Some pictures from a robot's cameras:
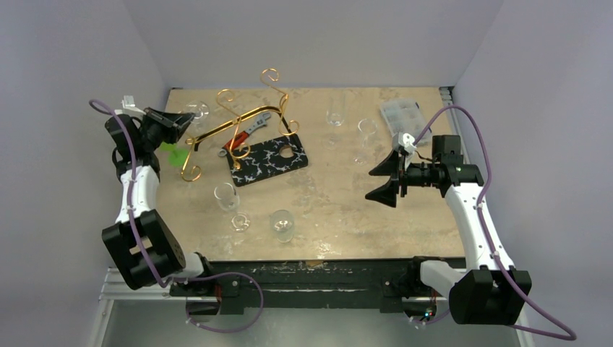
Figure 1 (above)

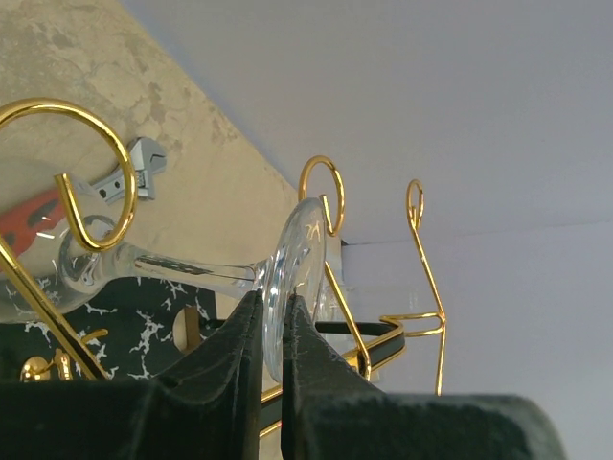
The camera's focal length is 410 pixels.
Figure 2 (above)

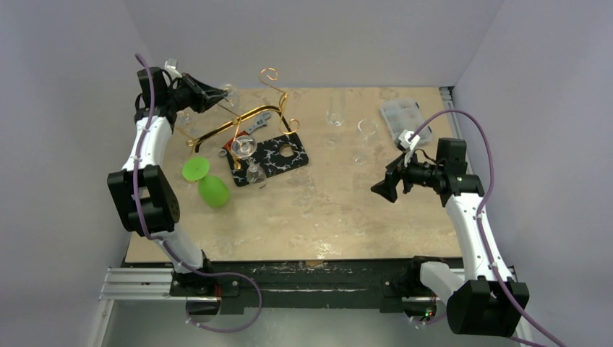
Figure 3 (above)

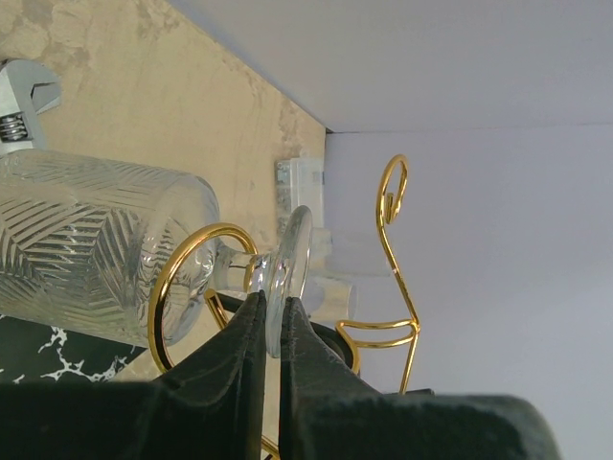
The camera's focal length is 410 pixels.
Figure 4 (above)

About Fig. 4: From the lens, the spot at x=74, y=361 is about 341 millimeters away.
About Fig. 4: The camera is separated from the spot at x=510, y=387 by 878 millimeters.
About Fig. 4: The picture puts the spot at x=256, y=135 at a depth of 662 millimeters.
